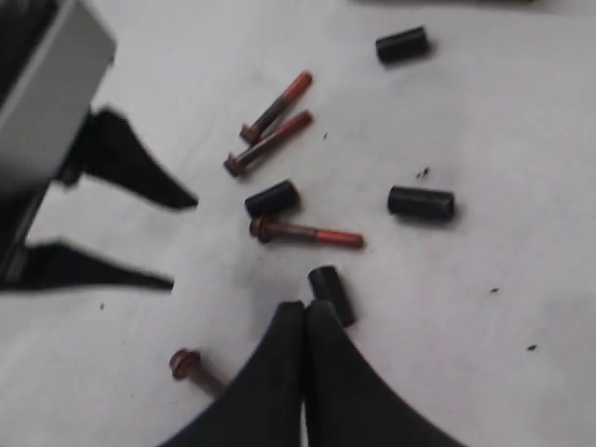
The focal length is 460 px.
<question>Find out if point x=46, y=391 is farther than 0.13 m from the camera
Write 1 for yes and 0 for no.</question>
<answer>1</answer>
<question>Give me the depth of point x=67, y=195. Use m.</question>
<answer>0.402 m.</answer>
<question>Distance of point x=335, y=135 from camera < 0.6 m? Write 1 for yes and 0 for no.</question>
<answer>1</answer>
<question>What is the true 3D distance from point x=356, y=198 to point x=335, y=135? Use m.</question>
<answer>Looks like 0.051 m.</answer>
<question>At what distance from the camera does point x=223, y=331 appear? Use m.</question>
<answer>That's 0.281 m.</answer>
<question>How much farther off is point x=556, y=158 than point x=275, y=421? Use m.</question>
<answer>Looks like 0.175 m.</answer>
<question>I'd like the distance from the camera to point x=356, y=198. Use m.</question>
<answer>It's 0.281 m away.</answer>
